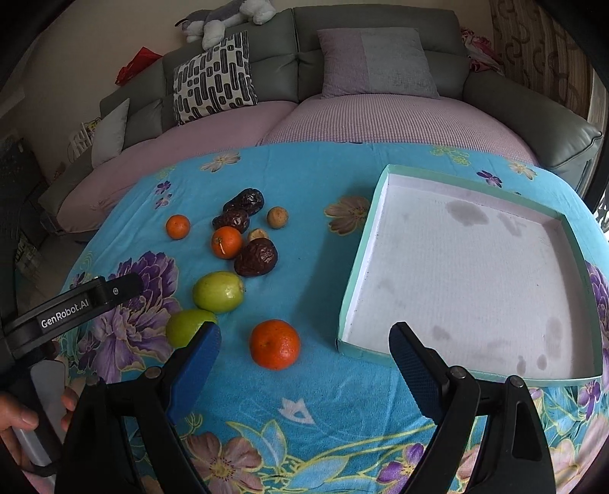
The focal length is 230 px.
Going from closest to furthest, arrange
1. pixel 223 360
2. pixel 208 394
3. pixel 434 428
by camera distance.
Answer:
pixel 434 428 < pixel 208 394 < pixel 223 360

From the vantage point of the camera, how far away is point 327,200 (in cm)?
29.2

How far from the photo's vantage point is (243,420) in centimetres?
14.5

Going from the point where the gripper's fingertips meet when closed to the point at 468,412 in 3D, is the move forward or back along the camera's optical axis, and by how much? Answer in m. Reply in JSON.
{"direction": "back", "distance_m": 0.084}

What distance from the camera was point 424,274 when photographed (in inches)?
7.76

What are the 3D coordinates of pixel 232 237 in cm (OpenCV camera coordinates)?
(-7.7, -2.6, 24.5)

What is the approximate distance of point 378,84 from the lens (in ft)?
1.874

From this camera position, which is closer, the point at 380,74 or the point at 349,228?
the point at 349,228

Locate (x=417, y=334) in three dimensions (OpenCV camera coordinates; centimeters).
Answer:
(9.2, 5.9, 16.5)

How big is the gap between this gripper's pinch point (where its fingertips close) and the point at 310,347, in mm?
59

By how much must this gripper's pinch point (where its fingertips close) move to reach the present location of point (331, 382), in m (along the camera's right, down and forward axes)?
(0.020, 0.054, 0.028)

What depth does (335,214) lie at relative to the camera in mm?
271

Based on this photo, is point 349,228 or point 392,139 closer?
point 349,228

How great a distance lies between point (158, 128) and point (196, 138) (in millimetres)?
738

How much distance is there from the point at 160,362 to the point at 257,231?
17.5 cm

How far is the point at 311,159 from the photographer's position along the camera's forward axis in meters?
0.364

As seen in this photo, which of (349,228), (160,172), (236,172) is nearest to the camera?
(349,228)

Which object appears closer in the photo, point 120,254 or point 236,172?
point 120,254

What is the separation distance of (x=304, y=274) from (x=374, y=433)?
0.154 meters

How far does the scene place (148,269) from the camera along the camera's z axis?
266 mm

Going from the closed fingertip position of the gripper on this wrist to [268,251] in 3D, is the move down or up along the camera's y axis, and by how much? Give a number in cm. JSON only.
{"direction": "up", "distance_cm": 4.6}

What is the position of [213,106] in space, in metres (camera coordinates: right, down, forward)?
(-0.361, -0.625, 0.733)

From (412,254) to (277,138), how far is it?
1.456 feet

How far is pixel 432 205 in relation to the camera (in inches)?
9.89

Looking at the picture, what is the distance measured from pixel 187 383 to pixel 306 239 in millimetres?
202

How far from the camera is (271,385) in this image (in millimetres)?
163

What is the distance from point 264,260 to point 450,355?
0.185 m
